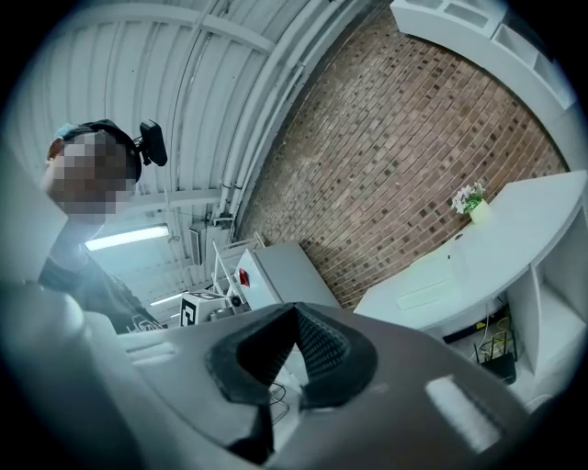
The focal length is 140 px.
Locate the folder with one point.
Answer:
(424, 293)

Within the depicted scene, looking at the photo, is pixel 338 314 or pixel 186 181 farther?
pixel 186 181

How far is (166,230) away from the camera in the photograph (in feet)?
4.886

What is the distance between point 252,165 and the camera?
1.535m

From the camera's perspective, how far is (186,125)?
1052mm

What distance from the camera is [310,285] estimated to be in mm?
1145

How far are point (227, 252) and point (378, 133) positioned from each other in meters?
1.841

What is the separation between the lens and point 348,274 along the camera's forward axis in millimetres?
1136

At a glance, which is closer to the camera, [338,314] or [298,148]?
[338,314]

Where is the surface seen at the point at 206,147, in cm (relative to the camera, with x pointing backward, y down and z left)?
(-138.8, -107.2, 106.1)

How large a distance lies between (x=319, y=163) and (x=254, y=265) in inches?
39.88

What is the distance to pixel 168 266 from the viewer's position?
2.523 metres

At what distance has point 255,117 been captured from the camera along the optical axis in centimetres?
115.6

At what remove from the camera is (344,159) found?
0.973 m

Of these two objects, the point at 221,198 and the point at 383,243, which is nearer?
the point at 383,243

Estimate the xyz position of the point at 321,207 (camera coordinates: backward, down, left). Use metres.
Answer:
(-1.213, -0.243, -0.255)

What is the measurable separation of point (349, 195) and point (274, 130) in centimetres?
116.5

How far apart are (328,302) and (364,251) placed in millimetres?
541
